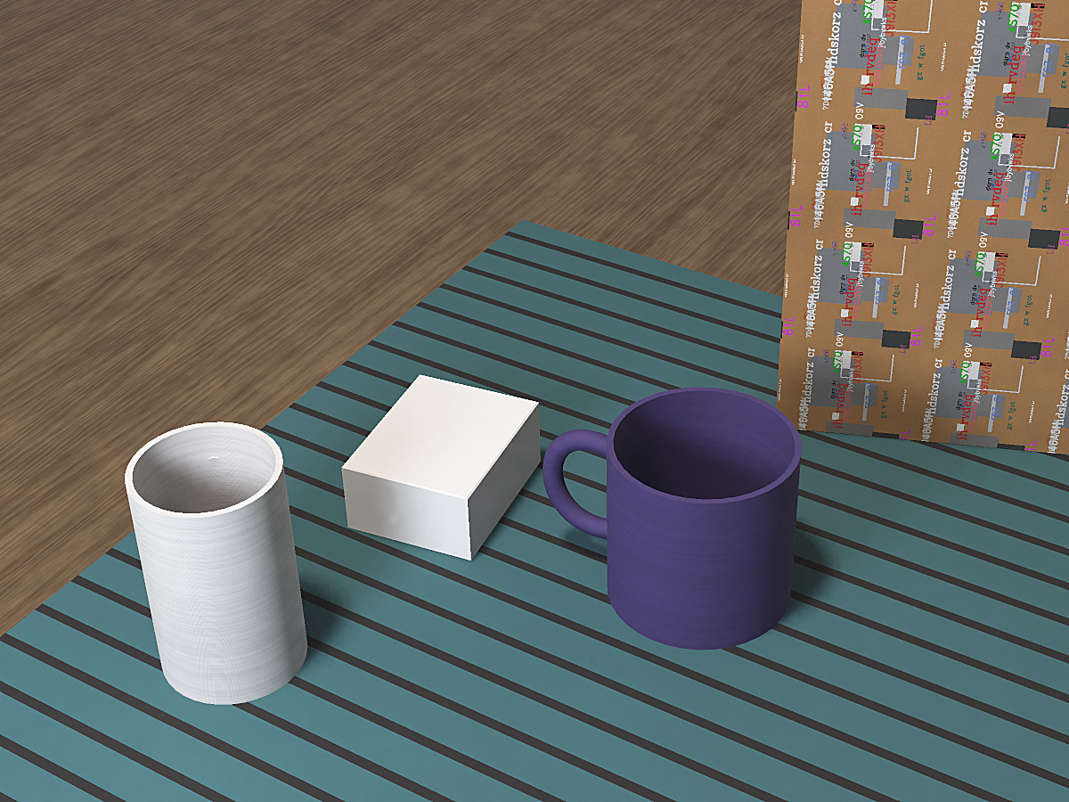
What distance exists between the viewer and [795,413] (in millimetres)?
962

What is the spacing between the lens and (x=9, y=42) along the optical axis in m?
3.568

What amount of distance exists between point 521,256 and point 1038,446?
345 mm

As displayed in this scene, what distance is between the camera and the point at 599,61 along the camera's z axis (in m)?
3.425

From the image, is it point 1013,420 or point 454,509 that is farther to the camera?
point 1013,420

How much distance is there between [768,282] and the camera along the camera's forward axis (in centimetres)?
276.6

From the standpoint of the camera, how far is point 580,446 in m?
0.845

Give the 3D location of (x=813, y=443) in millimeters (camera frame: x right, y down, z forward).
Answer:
(148, 22, 959)

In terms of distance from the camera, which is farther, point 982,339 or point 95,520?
point 95,520

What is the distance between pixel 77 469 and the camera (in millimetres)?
2427

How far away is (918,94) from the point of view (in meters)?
0.845

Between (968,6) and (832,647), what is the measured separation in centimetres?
29.8

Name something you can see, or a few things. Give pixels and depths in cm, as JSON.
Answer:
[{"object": "box", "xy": [443, 466], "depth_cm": 88.6}]

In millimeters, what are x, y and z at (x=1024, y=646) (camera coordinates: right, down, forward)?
(225, 113, 829)

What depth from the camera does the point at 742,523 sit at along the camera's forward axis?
31.19 inches

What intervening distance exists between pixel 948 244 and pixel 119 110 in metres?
2.644

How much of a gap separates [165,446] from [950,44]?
15.73 inches

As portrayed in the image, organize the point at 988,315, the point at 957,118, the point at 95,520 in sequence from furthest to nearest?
the point at 95,520, the point at 988,315, the point at 957,118
